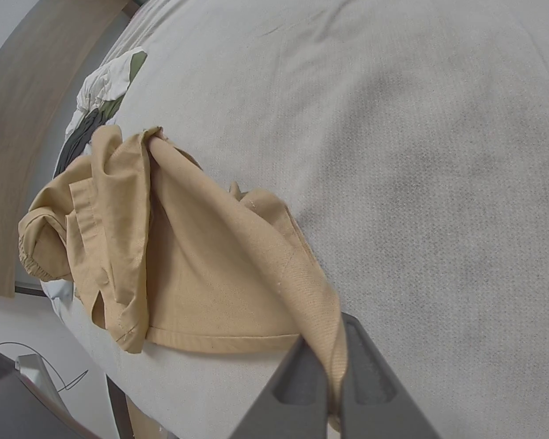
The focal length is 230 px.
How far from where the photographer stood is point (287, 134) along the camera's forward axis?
0.556 ft

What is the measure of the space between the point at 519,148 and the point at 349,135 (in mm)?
107

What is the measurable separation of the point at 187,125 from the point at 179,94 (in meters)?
0.08

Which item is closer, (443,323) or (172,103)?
(443,323)

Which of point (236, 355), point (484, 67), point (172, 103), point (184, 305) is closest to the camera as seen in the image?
point (484, 67)

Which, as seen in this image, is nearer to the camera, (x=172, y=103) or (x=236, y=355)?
(x=236, y=355)

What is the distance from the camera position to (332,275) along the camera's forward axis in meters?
0.13

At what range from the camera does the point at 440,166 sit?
0.10m

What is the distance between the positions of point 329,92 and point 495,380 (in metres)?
0.22

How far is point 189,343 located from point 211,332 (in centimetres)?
3.6

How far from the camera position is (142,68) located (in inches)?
16.85

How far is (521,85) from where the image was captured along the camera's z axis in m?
0.07

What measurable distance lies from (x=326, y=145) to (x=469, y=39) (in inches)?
5.61

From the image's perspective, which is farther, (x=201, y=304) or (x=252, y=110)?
(x=252, y=110)

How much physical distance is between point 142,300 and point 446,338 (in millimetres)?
232

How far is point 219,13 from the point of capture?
30.6 cm

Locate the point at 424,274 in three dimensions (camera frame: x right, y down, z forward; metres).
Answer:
(0.076, 0.031, 0.102)

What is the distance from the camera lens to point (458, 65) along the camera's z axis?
0.329ft

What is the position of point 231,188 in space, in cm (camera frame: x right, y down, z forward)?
(-3.5, -2.4, 18.5)

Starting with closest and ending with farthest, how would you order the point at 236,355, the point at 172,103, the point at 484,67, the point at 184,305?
the point at 484,67
the point at 236,355
the point at 184,305
the point at 172,103

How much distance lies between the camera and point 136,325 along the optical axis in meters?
0.19

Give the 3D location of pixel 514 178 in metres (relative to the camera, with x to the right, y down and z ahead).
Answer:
(0.127, -0.020, 0.078)

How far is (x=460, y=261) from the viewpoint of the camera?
9.2 centimetres
